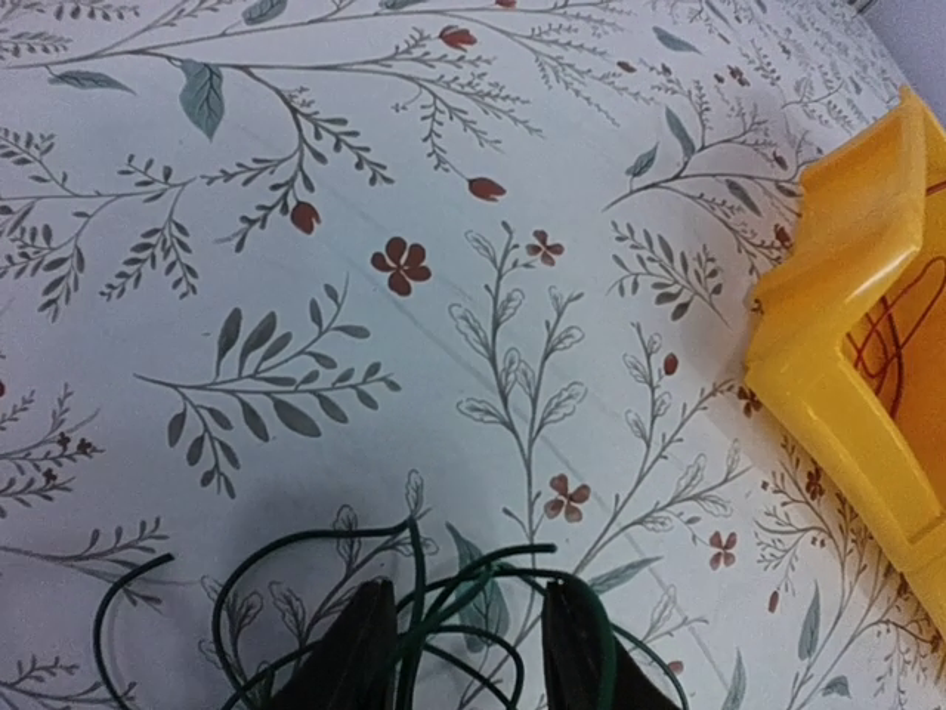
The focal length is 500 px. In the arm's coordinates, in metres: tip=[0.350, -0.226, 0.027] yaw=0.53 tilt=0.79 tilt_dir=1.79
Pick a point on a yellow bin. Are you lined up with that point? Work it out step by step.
Yellow bin: pixel (846, 361)
Where the gripper would land if lowered vertically: (440, 584)
Error right in the picture ≈ 0.111 m
Error up in the picture ≈ 0.053 m
Picture right, in the arm's axes = (cos(yaw), sin(yaw)) = (cos(0.53), sin(0.53)) = (0.863, 0.506)
Picture up, in the arm's axes = (-sin(yaw), cos(yaw)) = (-0.506, 0.863)
Move = error right × picture right + error up × picture up = 0.111 × (0.863, 0.506) + 0.053 × (-0.506, 0.863) = (0.069, 0.102) m
Target = tip + move = (0.350, -0.226) + (0.069, 0.102) = (0.419, -0.124) m
Length of the move = √(0.069² + 0.102²) = 0.123 m
Lined up (within 0.02 m)? 0.123 ≥ 0.02, so no
